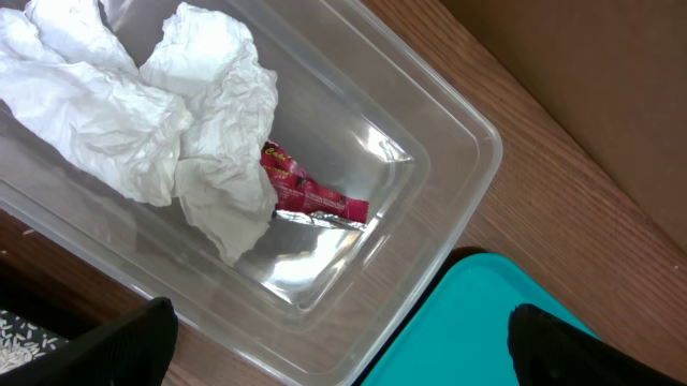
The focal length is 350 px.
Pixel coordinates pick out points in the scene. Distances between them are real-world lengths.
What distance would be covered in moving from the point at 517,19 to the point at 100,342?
33.2cm

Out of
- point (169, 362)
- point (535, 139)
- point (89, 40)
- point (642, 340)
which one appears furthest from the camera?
point (642, 340)

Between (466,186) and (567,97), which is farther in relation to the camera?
(567,97)

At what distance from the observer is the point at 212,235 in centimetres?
24.7

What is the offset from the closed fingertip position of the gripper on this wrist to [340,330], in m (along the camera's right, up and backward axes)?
(-0.002, -0.082, -0.201)

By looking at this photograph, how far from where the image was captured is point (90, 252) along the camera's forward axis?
16.3 cm

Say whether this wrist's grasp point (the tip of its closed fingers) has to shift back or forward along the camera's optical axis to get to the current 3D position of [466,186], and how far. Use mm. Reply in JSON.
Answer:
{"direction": "forward", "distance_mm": 117}

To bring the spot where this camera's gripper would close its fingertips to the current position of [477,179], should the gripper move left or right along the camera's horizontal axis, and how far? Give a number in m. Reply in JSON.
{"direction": "right", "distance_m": 0.080}

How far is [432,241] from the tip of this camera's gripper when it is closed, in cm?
12.6

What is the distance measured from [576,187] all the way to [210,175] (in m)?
0.345

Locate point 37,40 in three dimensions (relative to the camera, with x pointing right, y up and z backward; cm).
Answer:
(-20.1, 10.1, -22.6)

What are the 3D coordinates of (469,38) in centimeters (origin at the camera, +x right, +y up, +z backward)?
(11.7, 14.6, -32.3)

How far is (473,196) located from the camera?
20.3 centimetres

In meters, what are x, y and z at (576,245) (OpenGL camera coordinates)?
(0.236, -0.051, -0.350)

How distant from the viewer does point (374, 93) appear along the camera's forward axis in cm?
27.6

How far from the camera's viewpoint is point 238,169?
23.3 cm

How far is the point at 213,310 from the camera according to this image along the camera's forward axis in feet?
0.898

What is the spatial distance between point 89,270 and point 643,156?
461 millimetres

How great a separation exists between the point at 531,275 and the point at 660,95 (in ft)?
0.592

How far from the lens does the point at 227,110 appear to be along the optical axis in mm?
234

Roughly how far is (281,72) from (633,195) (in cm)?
36.9

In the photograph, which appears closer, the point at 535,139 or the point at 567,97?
the point at 567,97

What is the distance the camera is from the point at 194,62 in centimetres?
25.3

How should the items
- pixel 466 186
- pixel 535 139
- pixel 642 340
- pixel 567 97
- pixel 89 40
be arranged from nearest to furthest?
pixel 466 186 → pixel 89 40 → pixel 567 97 → pixel 535 139 → pixel 642 340

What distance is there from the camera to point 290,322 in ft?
0.940

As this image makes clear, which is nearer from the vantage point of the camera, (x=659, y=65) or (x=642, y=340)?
(x=659, y=65)

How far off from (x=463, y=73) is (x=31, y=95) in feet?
1.074
